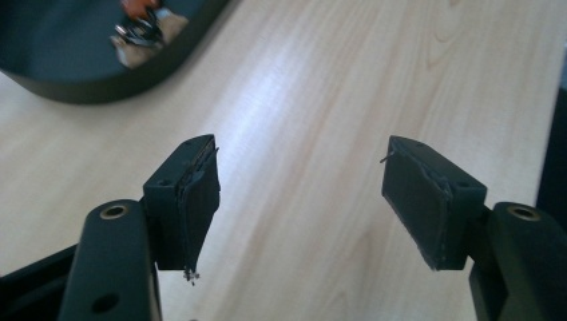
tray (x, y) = (80, 86)
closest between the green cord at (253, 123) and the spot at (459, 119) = not in the image
